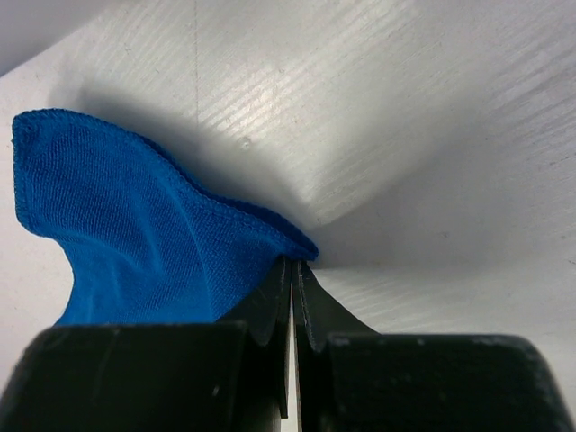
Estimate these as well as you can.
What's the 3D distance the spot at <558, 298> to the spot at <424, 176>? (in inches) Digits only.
2.4

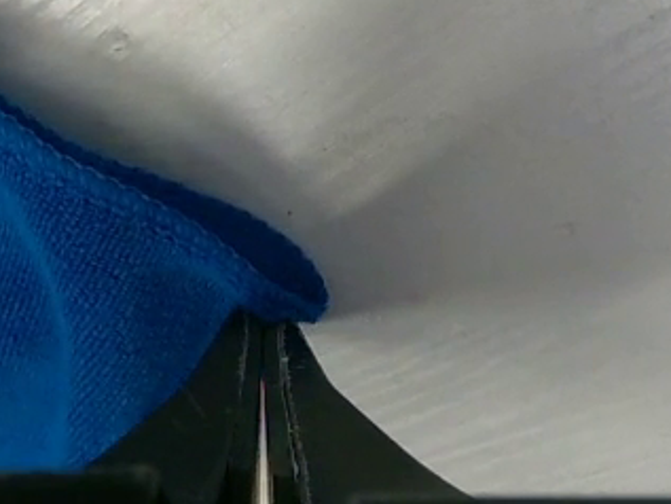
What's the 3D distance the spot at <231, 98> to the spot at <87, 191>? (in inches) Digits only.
1.1

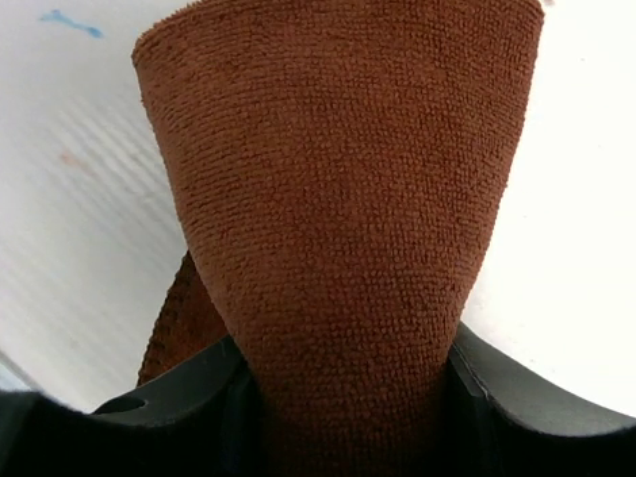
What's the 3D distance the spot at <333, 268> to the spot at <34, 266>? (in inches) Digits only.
4.2

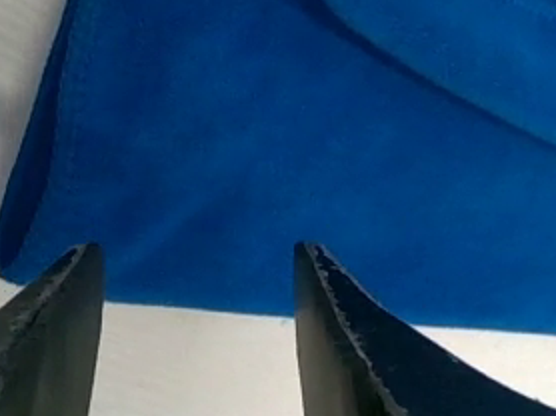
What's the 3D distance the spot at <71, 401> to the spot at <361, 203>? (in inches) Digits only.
5.2

